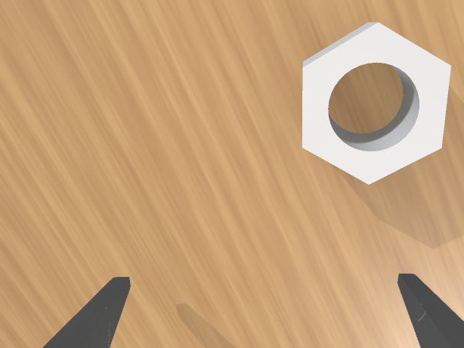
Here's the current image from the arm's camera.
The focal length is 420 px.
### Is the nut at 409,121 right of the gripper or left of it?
right

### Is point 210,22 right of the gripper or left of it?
left

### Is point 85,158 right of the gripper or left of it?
left

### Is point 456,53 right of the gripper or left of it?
right

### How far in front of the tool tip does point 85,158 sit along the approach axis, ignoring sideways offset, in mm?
around 16 millimetres

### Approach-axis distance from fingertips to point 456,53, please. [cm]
around 0.5 centimetres

